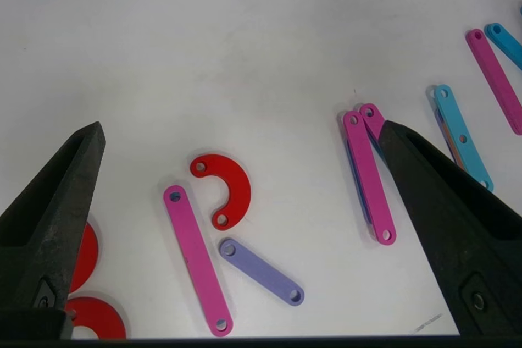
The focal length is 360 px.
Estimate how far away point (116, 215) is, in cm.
30.1
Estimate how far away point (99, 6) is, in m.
0.33
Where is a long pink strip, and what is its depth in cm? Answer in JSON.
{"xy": [355, 131], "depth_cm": 33.9}
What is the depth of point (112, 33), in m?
0.33
